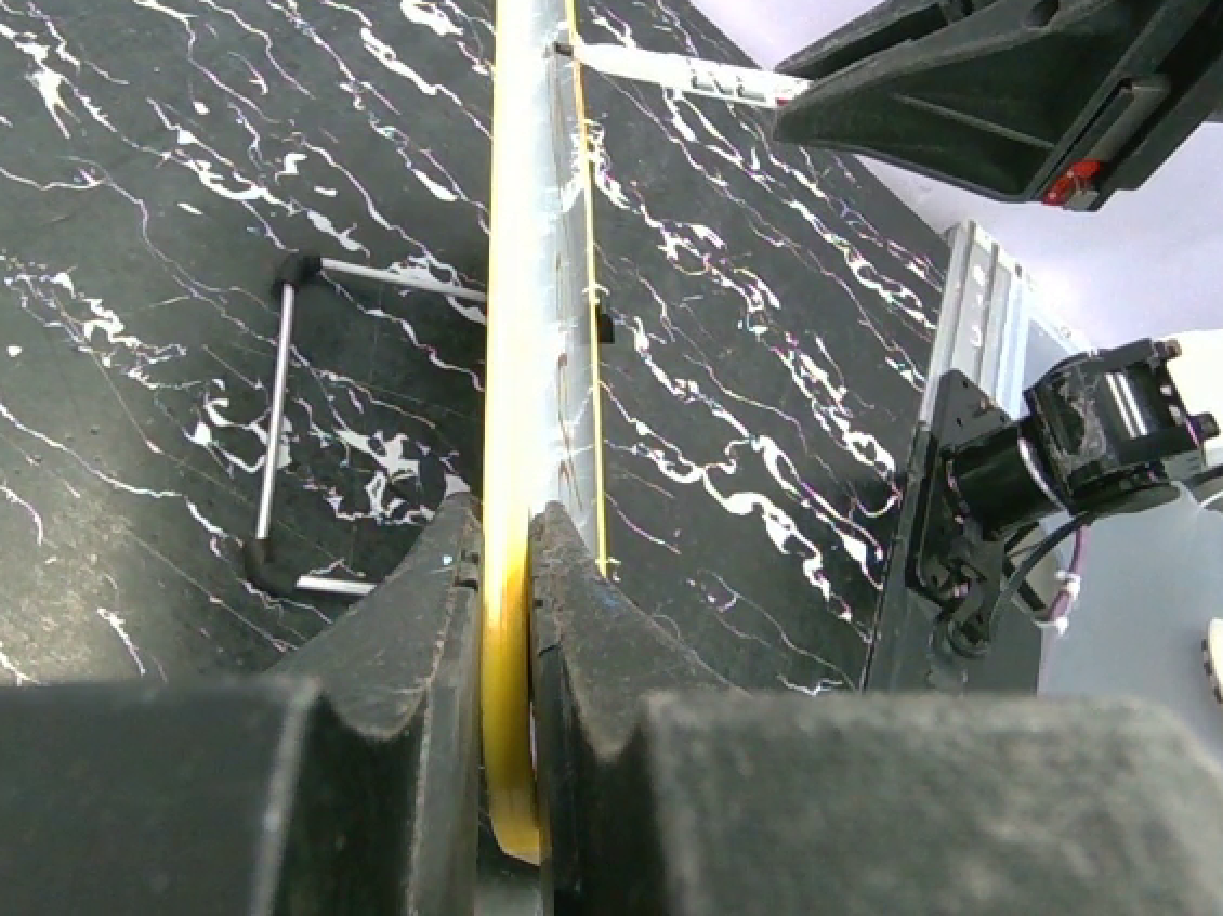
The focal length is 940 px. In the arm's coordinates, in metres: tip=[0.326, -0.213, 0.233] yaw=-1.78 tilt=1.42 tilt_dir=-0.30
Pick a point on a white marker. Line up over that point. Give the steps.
White marker: pixel (750, 87)
Going straight down, the gripper lands at: (504, 517)
Offset right in the image ~ 0.096 m
Offset up in the image ~ 0.169 m
Image right, in the arm's axes = (cos(yaw), sin(yaw)) = (cos(-1.78), sin(-1.78)) = (-0.208, -0.978)
Image up, in the arm's axes = (-sin(yaw), cos(yaw)) = (0.978, -0.208)
Move = offset right * image right + offset up * image up = 0.096 * (-0.208, -0.978) + 0.169 * (0.978, -0.208) = (0.145, -0.129) m
Goal = tip + move = (0.326, -0.213) + (0.145, -0.129) = (0.471, -0.342) m
Length of the move = sqrt(0.145**2 + (-0.129)**2) = 0.194 m
Already lined up (within 0.02 m)? 0.194 >= 0.02, so no
